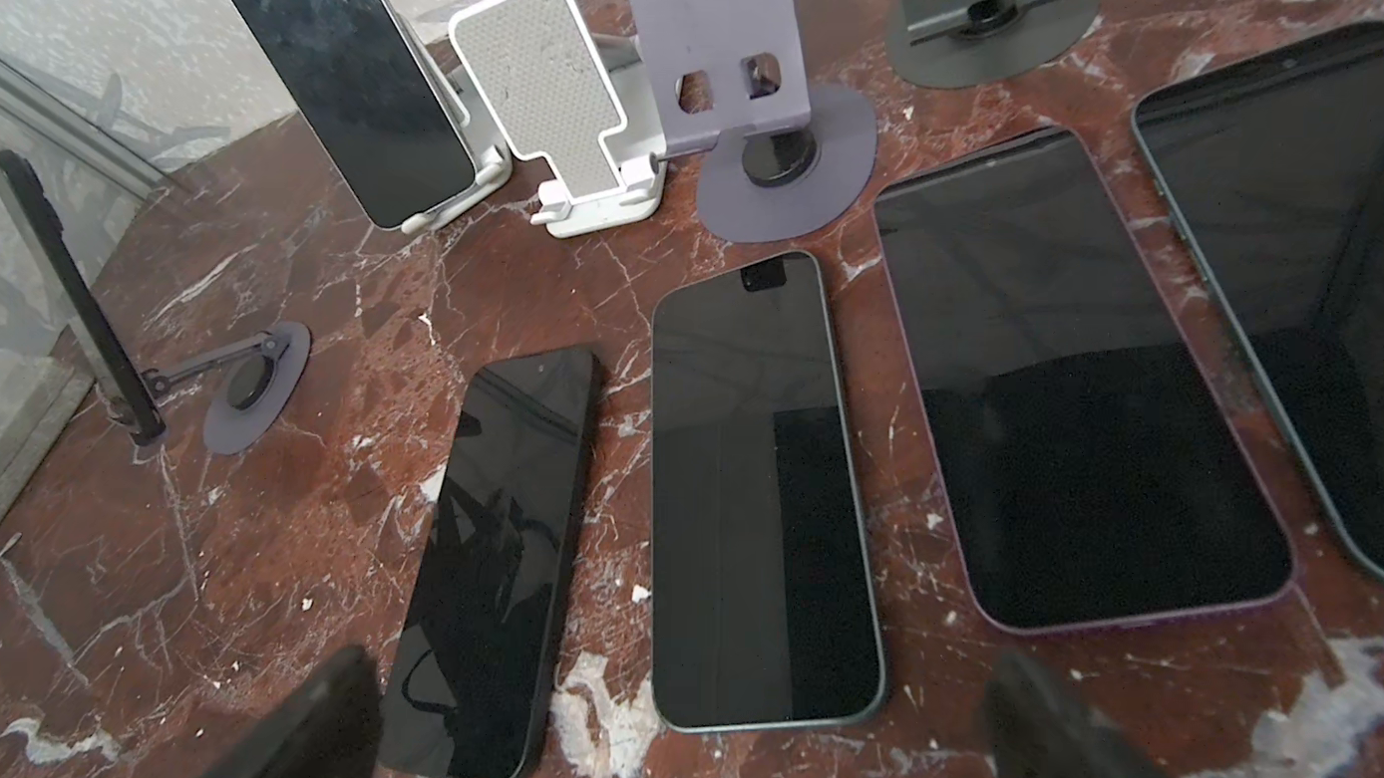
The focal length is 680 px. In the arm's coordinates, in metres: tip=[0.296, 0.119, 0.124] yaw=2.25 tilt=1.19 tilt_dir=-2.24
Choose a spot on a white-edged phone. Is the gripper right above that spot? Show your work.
White-edged phone: at (351, 73)
Spot straight below the gripper: (878, 761)
Error right in the picture ≈ -0.200 m
Error up in the picture ≈ 0.291 m
Picture right, in the arm's axes = (cos(yaw), sin(yaw)) = (cos(2.25), sin(2.25)) = (-0.628, 0.778)
Picture up, in the arm's axes = (-sin(yaw), cos(yaw)) = (-0.778, -0.628)
Move = error right × picture right + error up × picture up = -0.200 × (-0.628, 0.778) + 0.291 × (-0.778, -0.628) = (-0.101, -0.338) m
Goal = tip + move = (0.296, 0.119) + (-0.101, -0.338) = (0.195, -0.219) m
Length of the move = √((-0.101)² + (-0.338)²) = 0.353 m
Lined up (within 0.02 m)? 0.353 ≥ 0.02, so no
